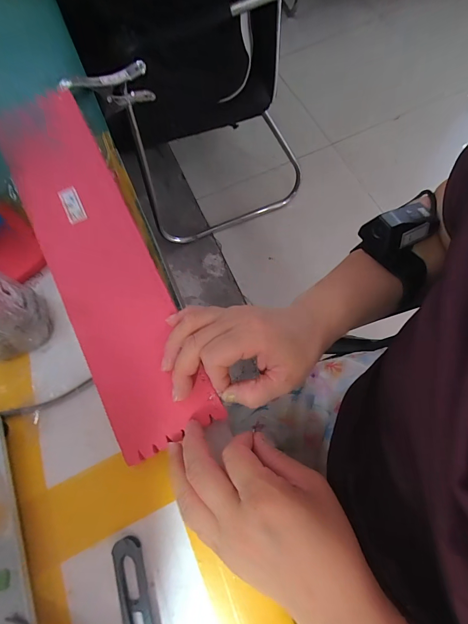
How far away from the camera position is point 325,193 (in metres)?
1.140

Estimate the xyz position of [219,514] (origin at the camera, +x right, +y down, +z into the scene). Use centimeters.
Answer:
(-0.8, 11.7, 18.0)

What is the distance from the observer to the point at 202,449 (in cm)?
20.4

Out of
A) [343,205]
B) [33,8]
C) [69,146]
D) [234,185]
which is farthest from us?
[234,185]

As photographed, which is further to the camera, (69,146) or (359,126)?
(359,126)

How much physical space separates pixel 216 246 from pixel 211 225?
0.342ft

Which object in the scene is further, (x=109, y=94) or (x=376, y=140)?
(x=376, y=140)

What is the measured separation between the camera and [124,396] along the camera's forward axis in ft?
0.820

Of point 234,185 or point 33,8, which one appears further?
point 234,185

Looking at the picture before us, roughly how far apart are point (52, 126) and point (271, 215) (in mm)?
886

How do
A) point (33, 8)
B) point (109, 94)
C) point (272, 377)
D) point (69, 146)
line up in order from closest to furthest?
1. point (272, 377)
2. point (69, 146)
3. point (109, 94)
4. point (33, 8)

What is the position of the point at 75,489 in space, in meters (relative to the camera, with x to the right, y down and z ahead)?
(-0.117, 0.133, 0.241)

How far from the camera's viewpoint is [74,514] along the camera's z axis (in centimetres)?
23.4

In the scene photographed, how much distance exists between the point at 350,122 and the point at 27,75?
1068 millimetres

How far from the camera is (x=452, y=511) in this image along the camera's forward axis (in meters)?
0.142

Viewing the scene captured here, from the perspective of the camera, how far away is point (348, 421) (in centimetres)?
36.7

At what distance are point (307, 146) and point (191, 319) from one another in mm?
1158

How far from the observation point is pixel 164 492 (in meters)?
0.229

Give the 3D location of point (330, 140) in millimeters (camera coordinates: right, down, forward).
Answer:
(360, -629, 1207)

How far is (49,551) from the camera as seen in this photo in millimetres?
226

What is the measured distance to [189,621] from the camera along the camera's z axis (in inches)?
7.84

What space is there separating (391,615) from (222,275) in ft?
3.349
